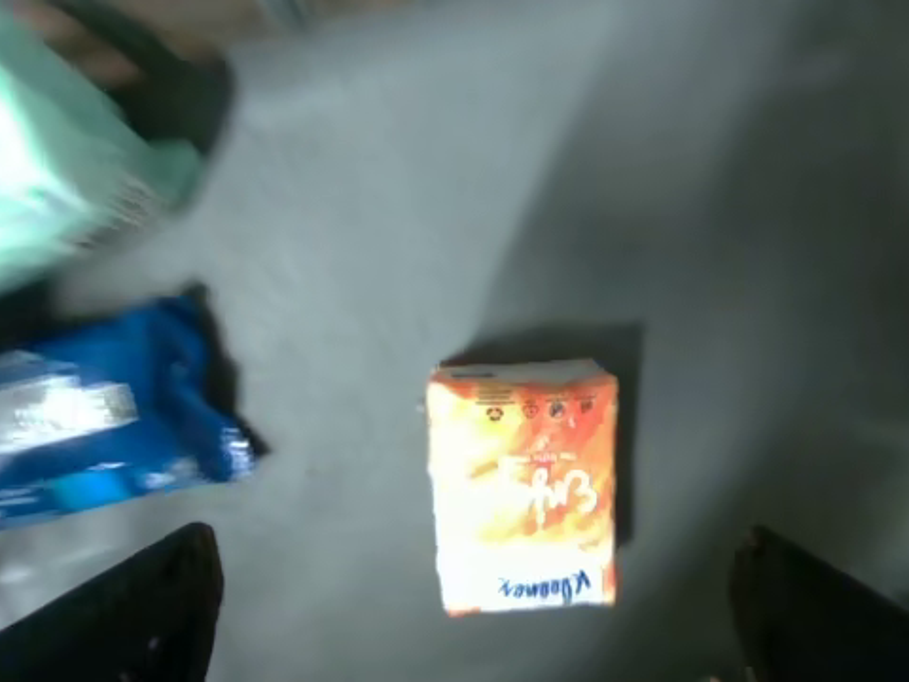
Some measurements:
how far away is the blue packet from the gripper's fingertips in x, y and z? use centimetres and camera axes x right, y down, z forward, measuring from the fingertips.

(-11.5, -0.5, 7.3)

